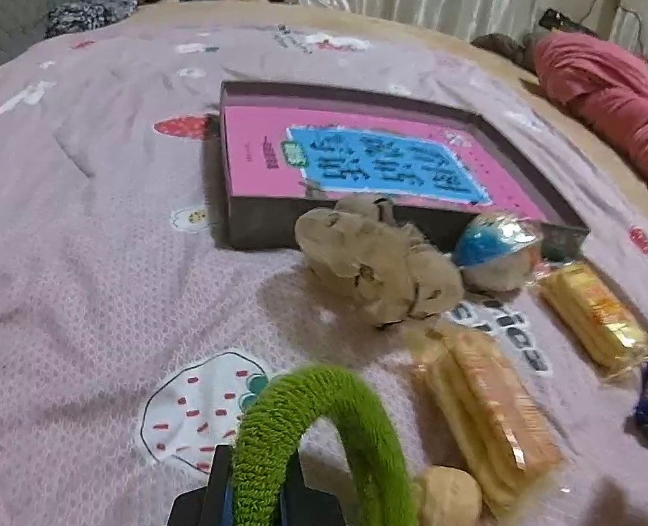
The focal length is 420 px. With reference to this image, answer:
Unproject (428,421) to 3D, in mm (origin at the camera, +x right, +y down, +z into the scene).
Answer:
(49, 68, 172)

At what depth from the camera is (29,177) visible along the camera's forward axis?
10.37 inches

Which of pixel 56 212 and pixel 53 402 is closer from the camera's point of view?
pixel 53 402

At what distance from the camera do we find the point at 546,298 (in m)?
0.26

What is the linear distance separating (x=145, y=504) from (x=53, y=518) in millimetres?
36

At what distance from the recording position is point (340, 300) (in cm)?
22.1

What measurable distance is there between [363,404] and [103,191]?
0.787 ft

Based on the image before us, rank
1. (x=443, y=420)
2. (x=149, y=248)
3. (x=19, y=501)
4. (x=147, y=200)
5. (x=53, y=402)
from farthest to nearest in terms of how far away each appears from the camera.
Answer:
(x=147, y=200) > (x=149, y=248) > (x=443, y=420) > (x=53, y=402) > (x=19, y=501)

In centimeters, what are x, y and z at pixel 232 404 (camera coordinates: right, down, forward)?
(-3.7, 5.7, 15.9)

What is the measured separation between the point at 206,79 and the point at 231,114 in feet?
0.36

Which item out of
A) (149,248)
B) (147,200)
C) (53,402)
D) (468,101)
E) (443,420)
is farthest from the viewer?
(468,101)

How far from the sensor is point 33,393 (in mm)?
139

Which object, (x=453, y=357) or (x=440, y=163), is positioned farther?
(x=440, y=163)

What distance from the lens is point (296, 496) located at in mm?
84

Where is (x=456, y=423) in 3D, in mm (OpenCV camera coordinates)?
(57, 63, 156)

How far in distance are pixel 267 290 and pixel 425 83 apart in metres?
0.51

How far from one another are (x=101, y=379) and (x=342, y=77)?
0.49m

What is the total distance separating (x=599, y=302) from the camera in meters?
0.23

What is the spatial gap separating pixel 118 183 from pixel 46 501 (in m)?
0.23

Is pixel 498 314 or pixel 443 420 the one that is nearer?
pixel 443 420

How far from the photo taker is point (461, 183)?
0.37 metres

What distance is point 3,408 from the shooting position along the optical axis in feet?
0.42

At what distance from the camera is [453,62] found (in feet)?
2.75
